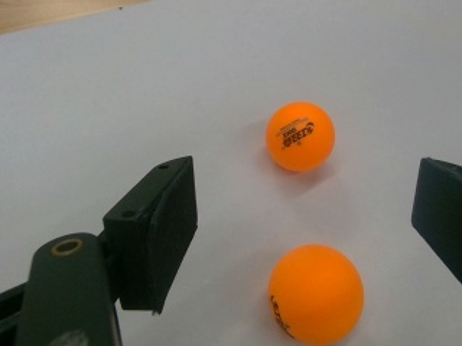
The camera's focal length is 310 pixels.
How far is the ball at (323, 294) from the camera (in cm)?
12.5
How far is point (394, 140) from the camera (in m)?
0.222
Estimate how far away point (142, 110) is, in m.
0.204
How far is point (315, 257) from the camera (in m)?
0.128
